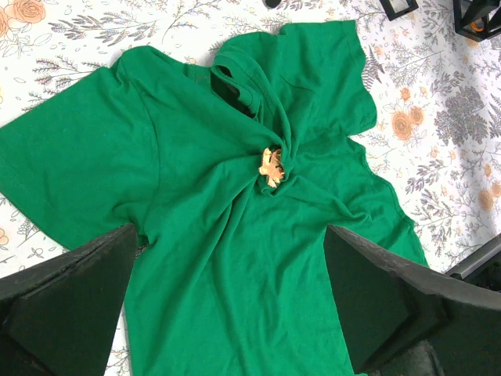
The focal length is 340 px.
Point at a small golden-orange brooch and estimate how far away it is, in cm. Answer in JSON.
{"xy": [271, 167], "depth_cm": 37.3}
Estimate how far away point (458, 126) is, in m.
0.57
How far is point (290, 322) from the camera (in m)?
0.39
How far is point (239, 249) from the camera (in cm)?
37.3
